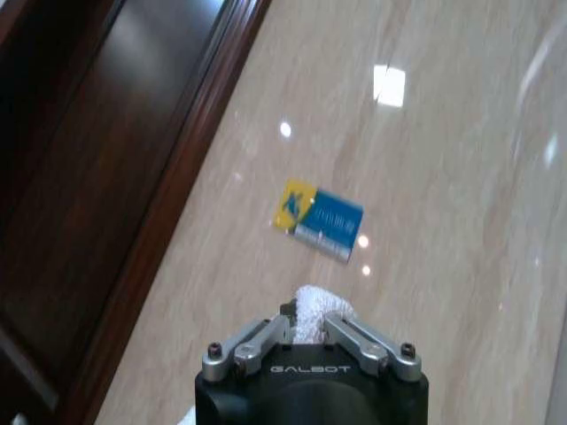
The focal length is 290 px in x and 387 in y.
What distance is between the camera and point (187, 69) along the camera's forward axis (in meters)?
0.649

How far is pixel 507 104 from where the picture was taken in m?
0.369

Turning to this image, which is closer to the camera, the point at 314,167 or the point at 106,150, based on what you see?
the point at 314,167

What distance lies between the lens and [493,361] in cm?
30.5

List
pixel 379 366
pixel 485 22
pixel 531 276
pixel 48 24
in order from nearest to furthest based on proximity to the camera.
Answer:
pixel 379 366, pixel 531 276, pixel 485 22, pixel 48 24

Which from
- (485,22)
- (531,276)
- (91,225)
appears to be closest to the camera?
(531,276)

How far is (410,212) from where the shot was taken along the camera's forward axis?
14.55 inches

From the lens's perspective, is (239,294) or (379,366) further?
(239,294)

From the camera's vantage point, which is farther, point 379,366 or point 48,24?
point 48,24

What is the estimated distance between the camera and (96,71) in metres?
0.758

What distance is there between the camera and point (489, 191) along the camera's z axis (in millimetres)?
349

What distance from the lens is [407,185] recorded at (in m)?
0.380

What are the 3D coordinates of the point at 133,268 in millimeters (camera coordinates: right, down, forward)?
(-243, 63, 454)

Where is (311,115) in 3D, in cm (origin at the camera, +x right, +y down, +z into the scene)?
(3.9, -11.8, 44.9)

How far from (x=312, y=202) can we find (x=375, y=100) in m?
0.147

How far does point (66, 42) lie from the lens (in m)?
0.795

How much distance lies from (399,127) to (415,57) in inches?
3.60

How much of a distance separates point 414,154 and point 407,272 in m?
0.122

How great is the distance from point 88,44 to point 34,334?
1.891 ft

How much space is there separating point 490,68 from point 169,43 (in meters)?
0.654

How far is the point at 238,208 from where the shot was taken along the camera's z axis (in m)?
0.445

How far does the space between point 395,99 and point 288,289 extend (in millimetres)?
255

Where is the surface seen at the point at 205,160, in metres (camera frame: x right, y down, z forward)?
(-0.135, -0.070, 0.484)
